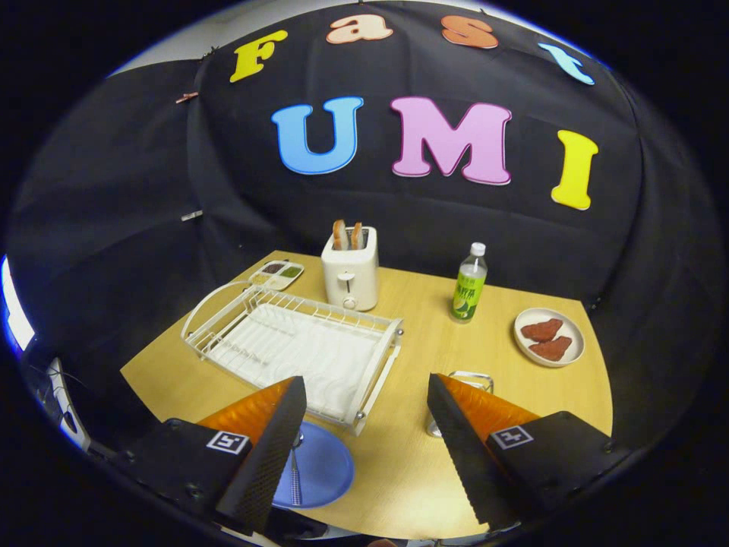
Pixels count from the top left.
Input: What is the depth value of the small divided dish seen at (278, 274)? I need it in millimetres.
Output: 741 mm
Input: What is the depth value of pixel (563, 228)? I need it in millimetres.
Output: 570 mm
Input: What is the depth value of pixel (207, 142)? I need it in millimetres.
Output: 766 mm
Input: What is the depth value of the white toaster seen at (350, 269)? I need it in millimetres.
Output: 519 mm
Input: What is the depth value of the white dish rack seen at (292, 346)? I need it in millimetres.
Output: 478 mm
